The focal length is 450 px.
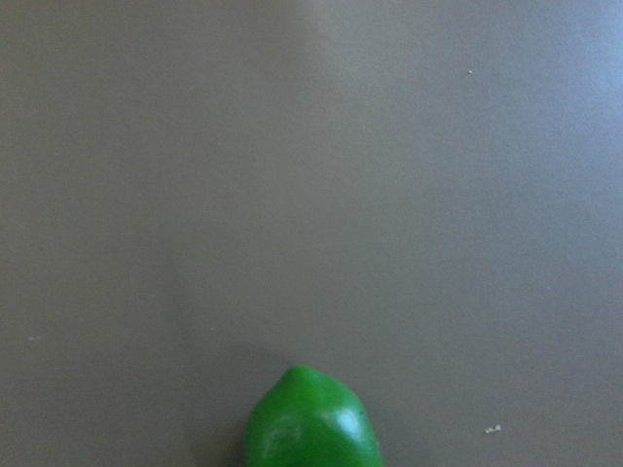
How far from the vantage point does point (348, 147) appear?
238 millimetres

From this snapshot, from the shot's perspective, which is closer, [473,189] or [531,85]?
[473,189]

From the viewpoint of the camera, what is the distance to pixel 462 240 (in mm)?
236

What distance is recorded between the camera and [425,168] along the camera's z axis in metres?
0.24

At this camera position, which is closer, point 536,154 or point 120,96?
point 120,96

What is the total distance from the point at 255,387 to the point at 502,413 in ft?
0.39

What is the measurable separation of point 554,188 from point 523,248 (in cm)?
4.4

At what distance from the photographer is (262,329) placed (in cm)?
20.5

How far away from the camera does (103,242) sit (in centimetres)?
20.3

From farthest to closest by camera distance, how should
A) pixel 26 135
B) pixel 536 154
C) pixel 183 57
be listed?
pixel 536 154, pixel 183 57, pixel 26 135

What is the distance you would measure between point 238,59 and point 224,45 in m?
0.01

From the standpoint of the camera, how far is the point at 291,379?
17.5cm

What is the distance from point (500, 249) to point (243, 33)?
0.18 m

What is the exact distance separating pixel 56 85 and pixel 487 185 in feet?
0.74

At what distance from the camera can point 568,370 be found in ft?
0.74

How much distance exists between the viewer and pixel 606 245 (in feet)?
0.82

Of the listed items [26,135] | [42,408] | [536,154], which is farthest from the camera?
[536,154]

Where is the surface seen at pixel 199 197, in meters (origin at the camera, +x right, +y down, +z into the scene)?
(-0.054, -0.018, 0.217)

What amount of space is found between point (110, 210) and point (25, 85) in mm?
77

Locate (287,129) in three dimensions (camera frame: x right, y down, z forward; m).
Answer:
(-0.013, -0.055, 0.235)

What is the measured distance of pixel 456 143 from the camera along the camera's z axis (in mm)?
251

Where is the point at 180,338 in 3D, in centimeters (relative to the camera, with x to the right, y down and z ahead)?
(-5.7, 4.5, 19.8)
